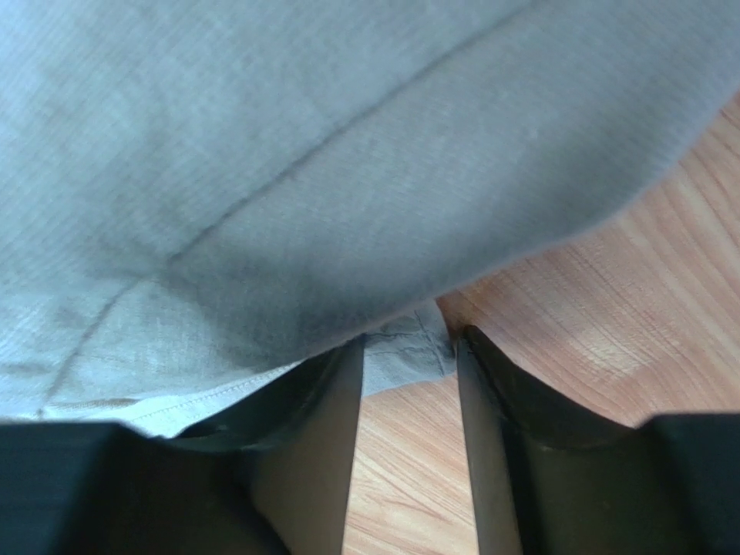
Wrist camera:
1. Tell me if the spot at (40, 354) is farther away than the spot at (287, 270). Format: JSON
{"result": true}
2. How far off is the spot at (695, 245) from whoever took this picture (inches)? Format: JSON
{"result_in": 4.8}
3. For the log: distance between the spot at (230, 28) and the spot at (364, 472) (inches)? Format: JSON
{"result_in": 6.4}
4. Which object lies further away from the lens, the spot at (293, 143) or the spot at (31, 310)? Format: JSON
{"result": "spot at (31, 310)"}
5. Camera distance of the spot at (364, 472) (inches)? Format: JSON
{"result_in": 7.8}
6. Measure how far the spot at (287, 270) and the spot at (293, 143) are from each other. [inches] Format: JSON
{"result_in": 1.3}
